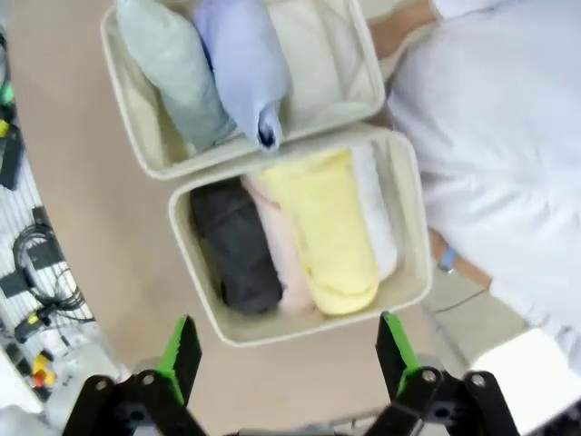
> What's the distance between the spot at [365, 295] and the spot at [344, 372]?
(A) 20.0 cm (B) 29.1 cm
(B) 29.1 cm
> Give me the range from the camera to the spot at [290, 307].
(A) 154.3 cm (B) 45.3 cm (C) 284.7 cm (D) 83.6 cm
(B) 45.3 cm
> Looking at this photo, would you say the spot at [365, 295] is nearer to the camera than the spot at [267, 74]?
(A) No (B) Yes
(A) No
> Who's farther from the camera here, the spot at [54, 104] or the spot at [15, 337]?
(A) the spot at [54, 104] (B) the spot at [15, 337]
(B) the spot at [15, 337]
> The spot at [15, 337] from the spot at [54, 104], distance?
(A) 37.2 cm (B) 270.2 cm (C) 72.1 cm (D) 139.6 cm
(C) 72.1 cm
